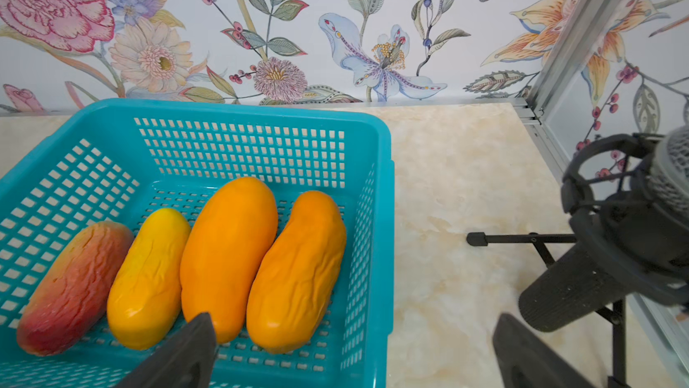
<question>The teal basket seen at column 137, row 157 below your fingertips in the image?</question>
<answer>no</answer>
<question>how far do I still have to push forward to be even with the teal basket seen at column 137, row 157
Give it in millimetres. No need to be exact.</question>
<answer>about 256 millimetres</answer>
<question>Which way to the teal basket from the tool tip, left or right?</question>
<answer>left</answer>
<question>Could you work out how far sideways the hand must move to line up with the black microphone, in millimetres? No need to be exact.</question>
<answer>right: 150 millimetres</answer>
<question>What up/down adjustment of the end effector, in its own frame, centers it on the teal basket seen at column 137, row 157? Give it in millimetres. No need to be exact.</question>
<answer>down: 49 millimetres</answer>
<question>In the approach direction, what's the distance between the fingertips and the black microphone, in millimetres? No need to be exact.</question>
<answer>about 52 millimetres</answer>
